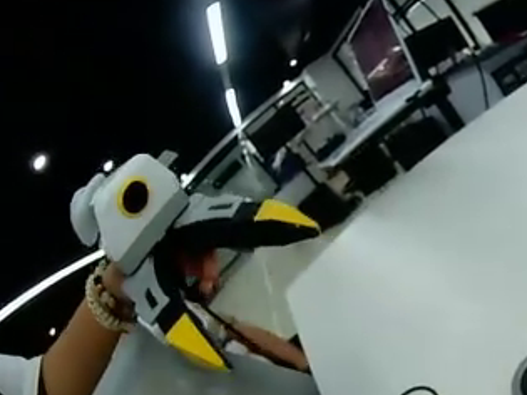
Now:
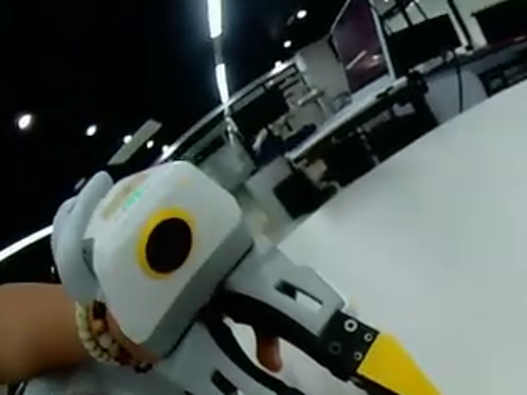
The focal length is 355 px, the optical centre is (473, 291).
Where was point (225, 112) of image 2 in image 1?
[239, 136]
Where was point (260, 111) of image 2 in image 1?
[276, 130]
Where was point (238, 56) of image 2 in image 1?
[247, 79]
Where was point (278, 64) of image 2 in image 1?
[287, 83]
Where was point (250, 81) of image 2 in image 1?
[260, 103]
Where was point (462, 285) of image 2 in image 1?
out of view
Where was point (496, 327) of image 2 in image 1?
out of view
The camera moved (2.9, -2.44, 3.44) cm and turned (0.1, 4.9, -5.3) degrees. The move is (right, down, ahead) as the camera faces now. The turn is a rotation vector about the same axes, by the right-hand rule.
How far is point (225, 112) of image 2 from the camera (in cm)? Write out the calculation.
In image 1: (239, 136)
Lens distortion: too large to triangulate
Depth by eye ≈ 330.9 cm
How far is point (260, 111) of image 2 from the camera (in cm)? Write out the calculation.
In image 1: (276, 130)
Lens distortion: too large to triangulate
Depth by eye ≈ 238.0 cm
